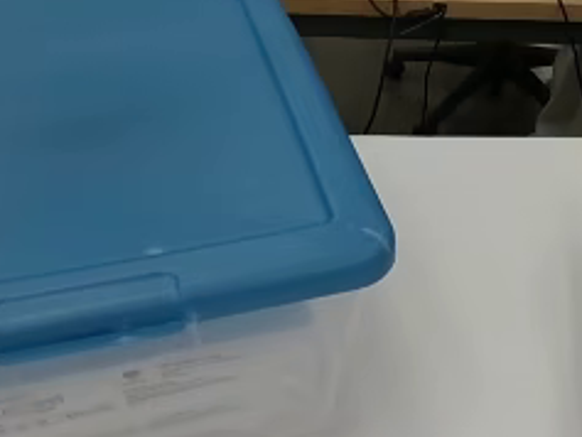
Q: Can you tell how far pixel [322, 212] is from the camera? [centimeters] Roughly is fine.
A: About 37 centimeters.
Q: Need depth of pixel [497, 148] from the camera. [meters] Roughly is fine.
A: 0.75 meters or so.
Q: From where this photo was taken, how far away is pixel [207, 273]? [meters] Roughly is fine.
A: 0.34 meters.
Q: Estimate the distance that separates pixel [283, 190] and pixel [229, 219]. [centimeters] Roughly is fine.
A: My estimate is 3 centimeters.
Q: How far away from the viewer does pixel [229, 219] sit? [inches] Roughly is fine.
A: It's 15 inches away.
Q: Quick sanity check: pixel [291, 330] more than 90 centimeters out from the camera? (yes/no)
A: No.
